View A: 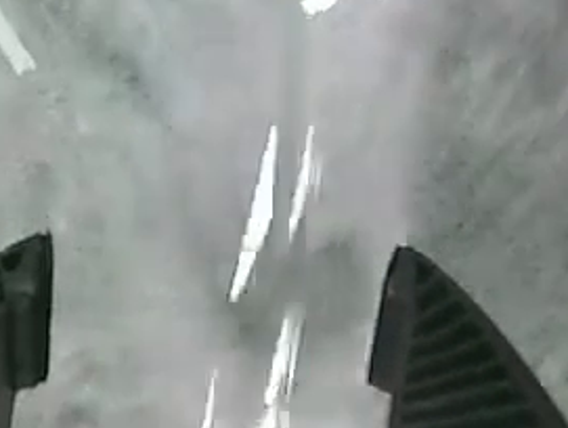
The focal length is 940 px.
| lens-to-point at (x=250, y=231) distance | 18.2 cm. |
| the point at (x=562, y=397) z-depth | 21.2 cm. |
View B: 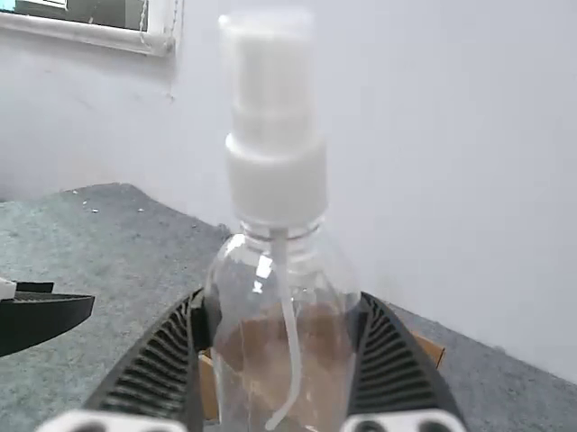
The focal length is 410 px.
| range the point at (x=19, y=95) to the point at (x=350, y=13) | 78.1 cm. |
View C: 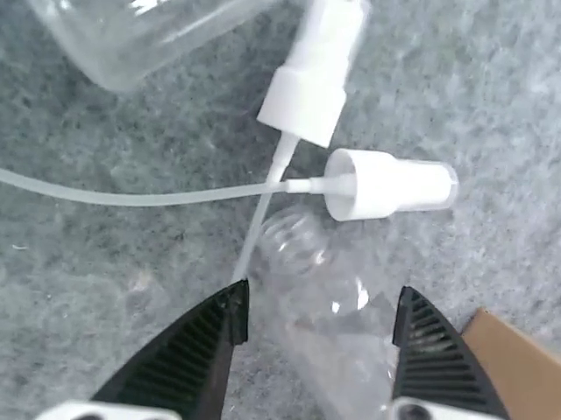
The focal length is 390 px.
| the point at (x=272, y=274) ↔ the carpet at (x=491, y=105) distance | 10.4 cm. |
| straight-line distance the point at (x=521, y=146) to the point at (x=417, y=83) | 5.5 cm. |
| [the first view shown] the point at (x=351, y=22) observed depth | 17.1 cm. |
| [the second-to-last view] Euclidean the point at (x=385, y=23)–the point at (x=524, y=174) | 21.5 cm. |
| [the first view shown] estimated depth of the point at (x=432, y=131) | 18.2 cm. |
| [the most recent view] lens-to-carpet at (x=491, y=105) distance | 14.9 cm. |
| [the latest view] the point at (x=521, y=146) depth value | 15.9 cm. |
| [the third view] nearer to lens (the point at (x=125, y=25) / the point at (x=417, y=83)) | The point at (x=125, y=25). |
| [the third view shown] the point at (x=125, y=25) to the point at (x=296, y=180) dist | 6.7 cm. |
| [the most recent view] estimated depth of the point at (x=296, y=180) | 13.1 cm. |
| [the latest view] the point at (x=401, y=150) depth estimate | 14.6 cm. |
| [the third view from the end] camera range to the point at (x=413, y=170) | 18.5 cm. |
